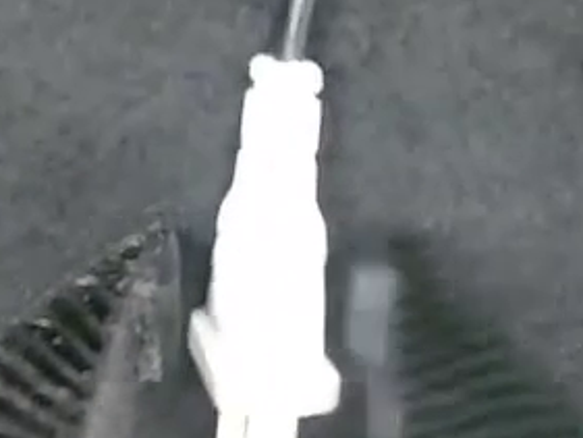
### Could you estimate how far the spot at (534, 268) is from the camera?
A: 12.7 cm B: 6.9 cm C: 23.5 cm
A

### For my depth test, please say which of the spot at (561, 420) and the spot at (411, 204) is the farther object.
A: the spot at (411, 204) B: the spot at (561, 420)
A

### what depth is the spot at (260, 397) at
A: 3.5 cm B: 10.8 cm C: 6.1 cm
B

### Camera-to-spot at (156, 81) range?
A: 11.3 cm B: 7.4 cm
A

